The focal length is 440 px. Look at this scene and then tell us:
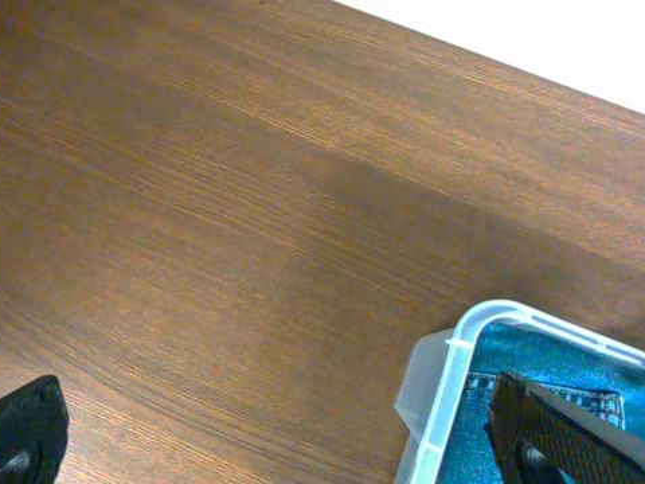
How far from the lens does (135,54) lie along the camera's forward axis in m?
0.405

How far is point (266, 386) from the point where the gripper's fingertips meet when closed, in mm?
281

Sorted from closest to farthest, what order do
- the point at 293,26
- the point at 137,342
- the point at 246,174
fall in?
the point at 137,342 → the point at 246,174 → the point at 293,26

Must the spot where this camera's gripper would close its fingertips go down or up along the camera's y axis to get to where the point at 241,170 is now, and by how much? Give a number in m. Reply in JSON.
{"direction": "up", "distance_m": 0.099}

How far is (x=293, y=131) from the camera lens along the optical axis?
40.5cm

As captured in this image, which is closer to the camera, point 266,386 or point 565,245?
point 266,386

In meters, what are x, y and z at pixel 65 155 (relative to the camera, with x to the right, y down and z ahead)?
(-0.237, -0.080, 0.380)

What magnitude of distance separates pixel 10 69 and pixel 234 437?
401 mm

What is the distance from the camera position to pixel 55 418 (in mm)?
86

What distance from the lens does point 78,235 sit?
1.207ft

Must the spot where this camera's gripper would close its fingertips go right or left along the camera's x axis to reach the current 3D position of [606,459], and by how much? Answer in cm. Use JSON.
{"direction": "right", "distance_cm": 5.1}

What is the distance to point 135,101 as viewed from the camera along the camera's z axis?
1.301 feet

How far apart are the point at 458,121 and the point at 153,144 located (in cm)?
28.5

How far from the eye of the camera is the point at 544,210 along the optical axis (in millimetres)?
412

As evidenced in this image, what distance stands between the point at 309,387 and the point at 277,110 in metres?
0.250

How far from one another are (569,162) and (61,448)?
454 mm

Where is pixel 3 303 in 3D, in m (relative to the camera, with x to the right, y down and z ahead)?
(-0.276, 0.053, 0.351)

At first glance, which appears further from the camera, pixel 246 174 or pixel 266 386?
pixel 246 174

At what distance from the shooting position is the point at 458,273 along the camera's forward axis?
39.3cm

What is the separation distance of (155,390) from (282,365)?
108 millimetres

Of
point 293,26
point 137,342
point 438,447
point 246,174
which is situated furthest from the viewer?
point 293,26

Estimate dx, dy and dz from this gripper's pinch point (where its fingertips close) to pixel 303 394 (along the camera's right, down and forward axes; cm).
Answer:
(-0.7, 9.3, 26.7)

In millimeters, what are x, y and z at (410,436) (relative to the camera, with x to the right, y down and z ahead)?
(71, 158, 361)

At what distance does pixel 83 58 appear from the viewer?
400 millimetres

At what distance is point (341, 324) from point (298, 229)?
9.1 cm

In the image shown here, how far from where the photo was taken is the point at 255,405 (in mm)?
356

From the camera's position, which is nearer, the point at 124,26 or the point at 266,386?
the point at 266,386
